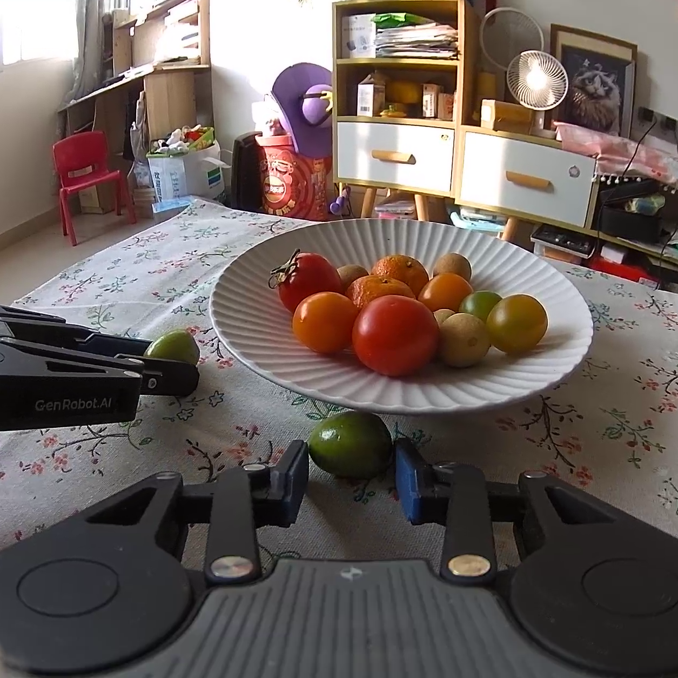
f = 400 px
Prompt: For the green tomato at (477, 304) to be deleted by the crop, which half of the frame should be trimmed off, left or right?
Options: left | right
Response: right

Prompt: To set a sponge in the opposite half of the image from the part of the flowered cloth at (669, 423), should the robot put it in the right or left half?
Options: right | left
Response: left

